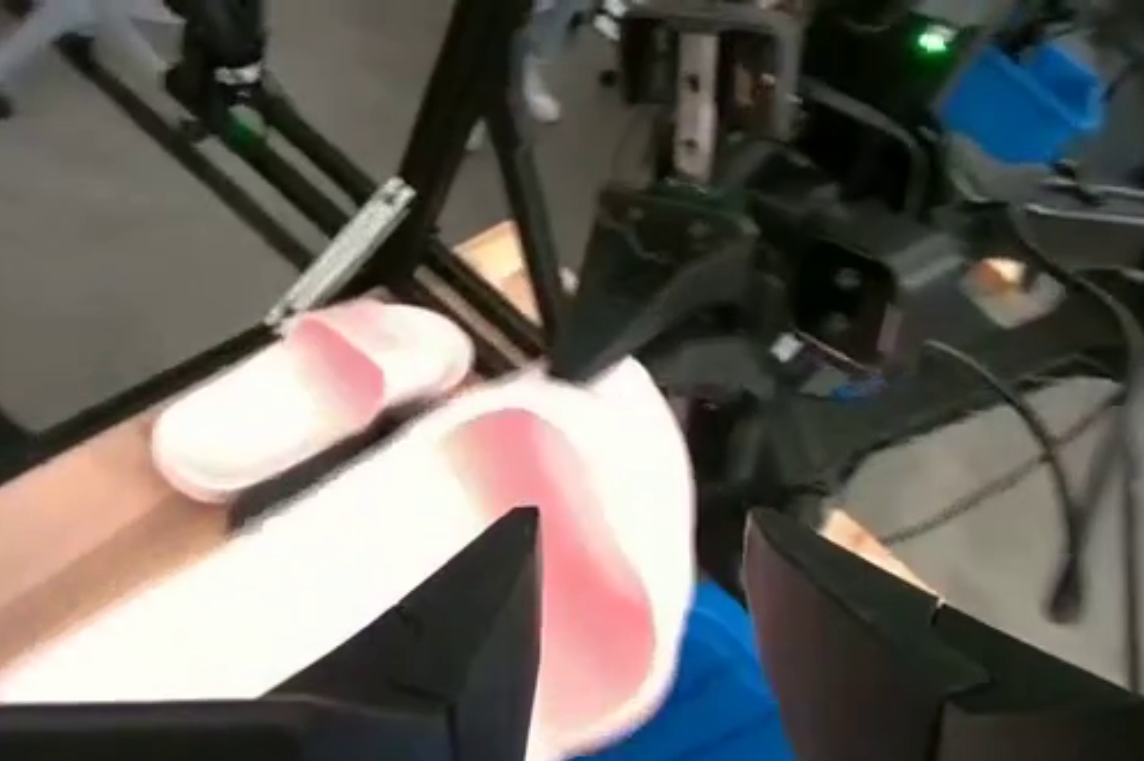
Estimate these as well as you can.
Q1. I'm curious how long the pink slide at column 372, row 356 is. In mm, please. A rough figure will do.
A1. I'd say 236 millimeters.

